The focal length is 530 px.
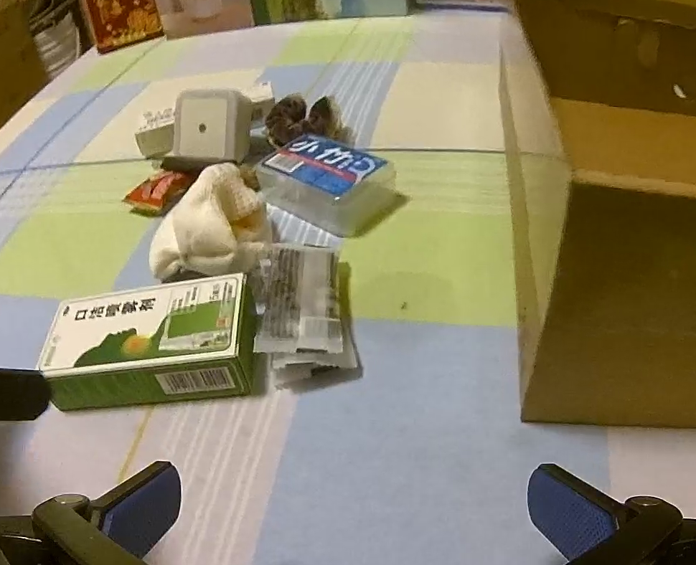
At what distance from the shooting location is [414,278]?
0.305 meters

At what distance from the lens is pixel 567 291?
0.562 feet

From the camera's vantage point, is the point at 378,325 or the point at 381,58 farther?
the point at 381,58

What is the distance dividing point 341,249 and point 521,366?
0.442 ft

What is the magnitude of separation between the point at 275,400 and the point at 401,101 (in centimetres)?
31.4

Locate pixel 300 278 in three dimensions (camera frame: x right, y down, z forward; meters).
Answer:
(-0.025, -0.002, 0.280)

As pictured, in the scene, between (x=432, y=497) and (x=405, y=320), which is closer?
(x=432, y=497)

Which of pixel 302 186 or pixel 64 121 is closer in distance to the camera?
pixel 302 186

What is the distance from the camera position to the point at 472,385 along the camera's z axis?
9.78 inches

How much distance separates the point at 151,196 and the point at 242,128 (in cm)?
8.8

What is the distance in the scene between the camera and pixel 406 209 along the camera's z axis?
35.1 centimetres

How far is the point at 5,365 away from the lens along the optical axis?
0.293 metres

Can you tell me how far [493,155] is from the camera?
0.389 m

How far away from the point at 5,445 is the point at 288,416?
0.168m

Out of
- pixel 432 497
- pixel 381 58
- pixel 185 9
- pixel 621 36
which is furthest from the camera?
pixel 185 9

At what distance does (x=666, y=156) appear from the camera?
1.220 feet

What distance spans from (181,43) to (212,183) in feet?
1.609

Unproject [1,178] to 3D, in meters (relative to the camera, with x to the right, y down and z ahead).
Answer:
(-0.370, -0.122, 0.486)

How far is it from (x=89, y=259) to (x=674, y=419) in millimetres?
374

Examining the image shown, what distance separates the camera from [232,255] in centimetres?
28.2

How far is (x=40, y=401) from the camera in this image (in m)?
0.166

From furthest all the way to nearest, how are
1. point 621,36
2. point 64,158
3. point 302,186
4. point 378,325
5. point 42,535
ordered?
point 64,158
point 621,36
point 302,186
point 378,325
point 42,535

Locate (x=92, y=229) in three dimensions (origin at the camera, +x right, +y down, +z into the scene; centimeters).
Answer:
(-19.7, -4.5, 38.4)
